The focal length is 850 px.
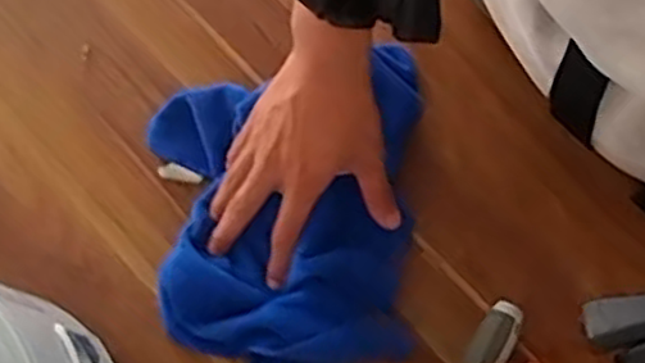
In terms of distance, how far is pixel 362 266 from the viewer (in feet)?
1.926

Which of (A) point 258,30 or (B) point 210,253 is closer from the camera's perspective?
(B) point 210,253

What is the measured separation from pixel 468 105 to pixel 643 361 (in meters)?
0.269

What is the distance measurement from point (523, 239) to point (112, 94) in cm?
34.3

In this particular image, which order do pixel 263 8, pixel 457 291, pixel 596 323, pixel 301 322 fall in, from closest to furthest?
pixel 596 323 < pixel 301 322 < pixel 457 291 < pixel 263 8

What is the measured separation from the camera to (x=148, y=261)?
672mm

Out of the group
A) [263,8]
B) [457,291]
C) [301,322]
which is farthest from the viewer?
[263,8]

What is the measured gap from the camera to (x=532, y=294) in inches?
24.29

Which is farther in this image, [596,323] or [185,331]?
[185,331]

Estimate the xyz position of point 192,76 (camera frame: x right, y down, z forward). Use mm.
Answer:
(-105, -86, 705)

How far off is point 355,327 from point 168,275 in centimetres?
14.1

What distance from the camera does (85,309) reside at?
0.656 meters

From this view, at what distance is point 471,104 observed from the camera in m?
0.660

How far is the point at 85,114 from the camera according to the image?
686 mm

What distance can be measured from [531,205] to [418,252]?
94 mm

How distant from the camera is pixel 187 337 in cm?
61.6

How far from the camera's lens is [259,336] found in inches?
23.17

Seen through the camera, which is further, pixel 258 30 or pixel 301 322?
pixel 258 30

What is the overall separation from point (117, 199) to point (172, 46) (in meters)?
0.131

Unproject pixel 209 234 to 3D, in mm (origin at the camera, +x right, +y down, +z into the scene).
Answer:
(-81, 38, 623)

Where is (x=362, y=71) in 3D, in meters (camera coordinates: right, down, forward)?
(0.025, -0.070, 0.536)

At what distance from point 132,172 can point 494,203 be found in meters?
0.283

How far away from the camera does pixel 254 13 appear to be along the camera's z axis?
0.733 m
